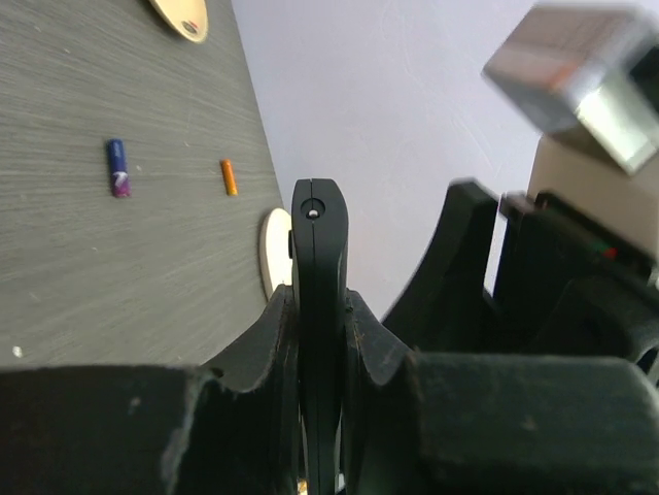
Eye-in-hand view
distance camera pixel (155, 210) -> Around 33.8cm.
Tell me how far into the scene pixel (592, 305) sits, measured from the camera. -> Around 9.4cm.
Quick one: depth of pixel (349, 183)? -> Around 71.5cm.
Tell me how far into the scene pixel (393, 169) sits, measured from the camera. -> Around 70.0cm.
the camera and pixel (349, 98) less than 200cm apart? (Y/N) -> Y.
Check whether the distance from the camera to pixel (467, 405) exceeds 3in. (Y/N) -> N.
